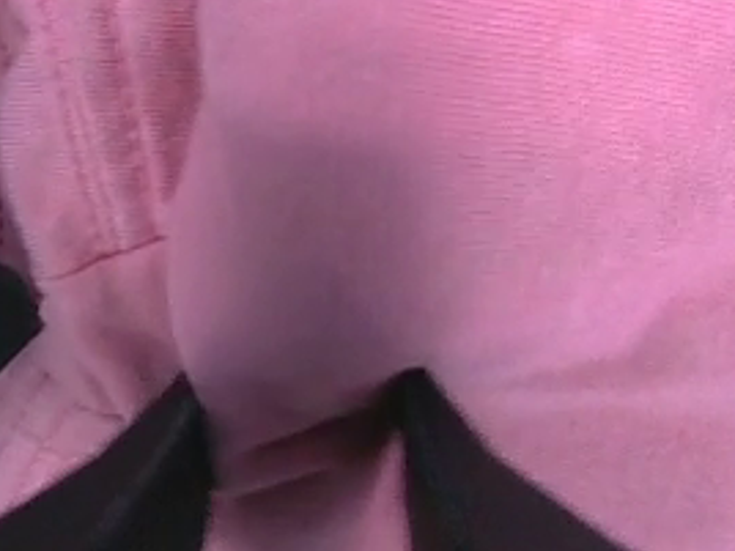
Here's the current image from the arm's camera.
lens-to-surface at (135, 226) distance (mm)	134
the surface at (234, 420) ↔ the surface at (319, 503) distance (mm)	24
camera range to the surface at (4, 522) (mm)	95
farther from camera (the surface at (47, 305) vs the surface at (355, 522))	surface at (355, 522)
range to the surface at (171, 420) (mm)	124
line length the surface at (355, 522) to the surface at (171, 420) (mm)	44
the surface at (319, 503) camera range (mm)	156
